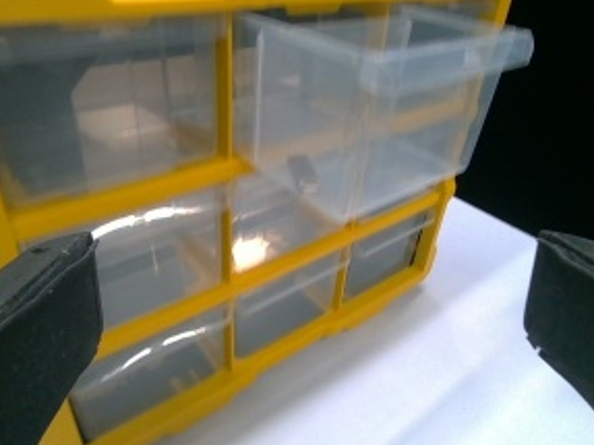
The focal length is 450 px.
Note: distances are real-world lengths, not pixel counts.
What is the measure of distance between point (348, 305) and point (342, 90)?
29.4cm

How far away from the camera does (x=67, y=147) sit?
19.9 centimetres

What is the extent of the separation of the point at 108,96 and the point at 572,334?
0.642 ft

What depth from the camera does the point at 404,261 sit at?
491 millimetres

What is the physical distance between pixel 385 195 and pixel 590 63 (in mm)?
1230

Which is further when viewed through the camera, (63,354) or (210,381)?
(210,381)

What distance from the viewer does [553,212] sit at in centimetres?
139.4

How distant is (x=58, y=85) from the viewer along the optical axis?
0.605 feet

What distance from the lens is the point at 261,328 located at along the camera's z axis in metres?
0.37

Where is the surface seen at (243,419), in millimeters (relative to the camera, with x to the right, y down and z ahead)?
(-44, 158, 358)

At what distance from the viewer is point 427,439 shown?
36.0 cm

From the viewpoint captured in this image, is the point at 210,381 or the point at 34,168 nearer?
the point at 34,168

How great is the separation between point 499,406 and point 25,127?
0.41 meters

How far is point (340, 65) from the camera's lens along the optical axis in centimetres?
18.0

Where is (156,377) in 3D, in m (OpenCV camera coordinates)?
(-0.102, 0.112, 0.317)

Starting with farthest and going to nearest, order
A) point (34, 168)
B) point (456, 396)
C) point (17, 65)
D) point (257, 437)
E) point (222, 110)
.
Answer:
point (456, 396) > point (257, 437) > point (222, 110) > point (34, 168) > point (17, 65)

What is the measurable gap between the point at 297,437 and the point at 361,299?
151mm

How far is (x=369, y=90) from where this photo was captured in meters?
0.17

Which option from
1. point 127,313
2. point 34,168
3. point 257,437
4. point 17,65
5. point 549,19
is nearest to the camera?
point 17,65

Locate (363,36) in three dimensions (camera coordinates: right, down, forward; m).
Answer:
(0.037, -0.106, 0.259)

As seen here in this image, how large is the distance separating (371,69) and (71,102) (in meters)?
0.13

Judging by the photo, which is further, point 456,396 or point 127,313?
point 456,396

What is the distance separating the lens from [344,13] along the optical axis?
27.7 cm
